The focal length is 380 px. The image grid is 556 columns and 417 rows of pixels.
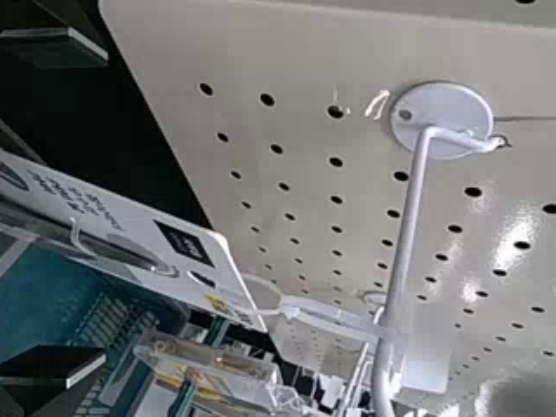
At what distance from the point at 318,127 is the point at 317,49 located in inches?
1.40

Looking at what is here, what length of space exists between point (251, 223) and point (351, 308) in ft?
0.39

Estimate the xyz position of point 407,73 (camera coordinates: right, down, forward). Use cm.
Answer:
(4.2, -4.4, 11.9)

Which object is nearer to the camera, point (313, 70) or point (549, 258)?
point (313, 70)

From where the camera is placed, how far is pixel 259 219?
0.797 feet

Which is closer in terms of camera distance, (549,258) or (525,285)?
(549,258)

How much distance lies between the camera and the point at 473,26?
0.330 ft

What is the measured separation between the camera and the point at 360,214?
19.4 centimetres

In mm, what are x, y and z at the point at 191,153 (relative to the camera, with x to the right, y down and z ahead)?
(-48, -30, 210)

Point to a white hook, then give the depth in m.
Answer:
(414, 216), 0.109 m

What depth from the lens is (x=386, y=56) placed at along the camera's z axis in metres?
0.12

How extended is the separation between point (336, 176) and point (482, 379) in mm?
278

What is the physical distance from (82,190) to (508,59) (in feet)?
0.39

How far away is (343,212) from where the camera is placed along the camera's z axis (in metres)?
0.20

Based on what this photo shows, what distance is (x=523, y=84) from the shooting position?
107mm

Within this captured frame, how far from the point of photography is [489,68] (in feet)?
0.35

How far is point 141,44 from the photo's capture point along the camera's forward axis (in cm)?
15.7

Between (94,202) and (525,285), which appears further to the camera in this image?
(525,285)
